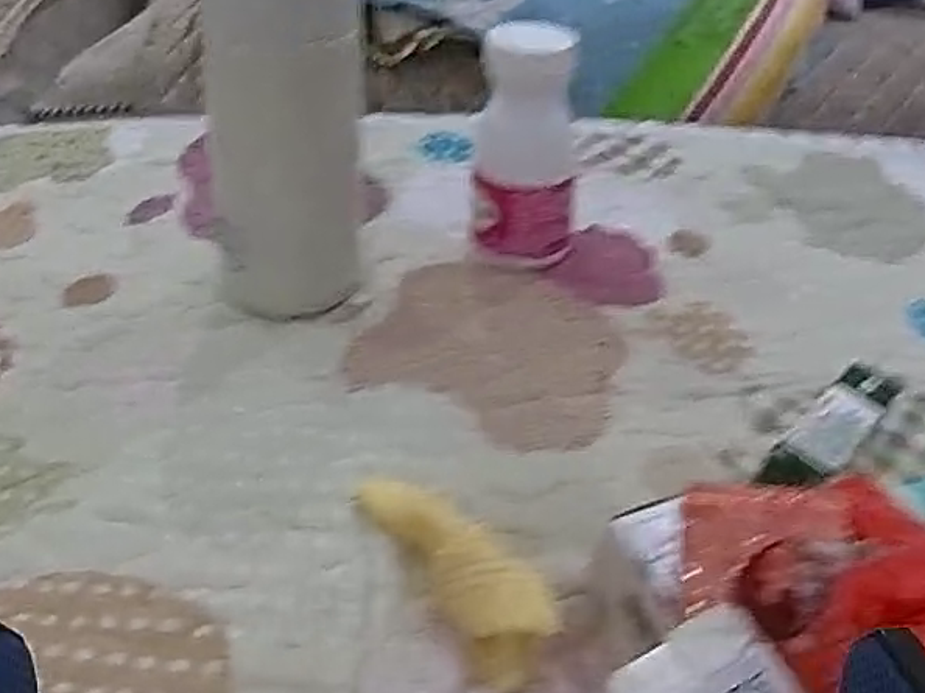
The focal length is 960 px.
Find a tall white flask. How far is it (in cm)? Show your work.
Pixel: (284, 120)
Edges: (205, 106), (365, 103)
Span in the image = sqrt((365 - 205)**2 + (106 - 103)**2) = 160 px
Actual span ~ 6.3 cm
Distance from the camera = focal length * actual span / span in the image = 960 * 6.3 / 160 = 37.8 cm
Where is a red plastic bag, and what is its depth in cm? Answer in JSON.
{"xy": [903, 587], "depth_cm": 21.3}
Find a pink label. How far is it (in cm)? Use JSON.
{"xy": [524, 221], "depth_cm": 42.9}
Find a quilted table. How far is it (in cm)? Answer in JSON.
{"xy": [140, 447], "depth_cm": 34.7}
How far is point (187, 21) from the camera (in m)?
1.038
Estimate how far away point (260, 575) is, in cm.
30.4
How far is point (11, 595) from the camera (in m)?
0.291
